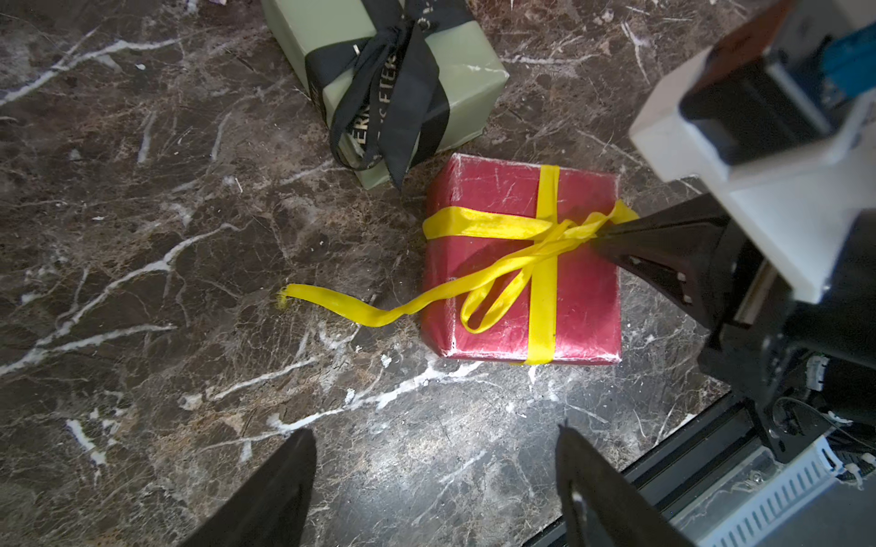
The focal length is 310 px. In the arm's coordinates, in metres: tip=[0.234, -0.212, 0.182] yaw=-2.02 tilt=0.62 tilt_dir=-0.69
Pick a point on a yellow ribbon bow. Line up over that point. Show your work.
Yellow ribbon bow: pixel (545, 239)
Where the gripper would land: (400, 362)
Error right in the picture ≈ 0.091 m
Error up in the picture ≈ 0.085 m
Picture right, in the arm's axes = (cos(yaw), sin(yaw)) = (cos(-2.02), sin(-2.02)) = (-0.434, -0.901)
Picture up, in the arm's axes = (-sin(yaw), cos(yaw)) = (0.901, -0.434)
Move = error right × picture right + error up × picture up = 0.091 × (-0.434, -0.901) + 0.085 × (0.901, -0.434) = (0.037, -0.119) m
Target = tip + move = (0.234, -0.212) + (0.037, -0.119) = (0.271, -0.331) m
Length of the move = √(0.037² + (-0.119)²) = 0.125 m
Lined up before moving (within 0.02 m)? 0.125 ≥ 0.02, so no
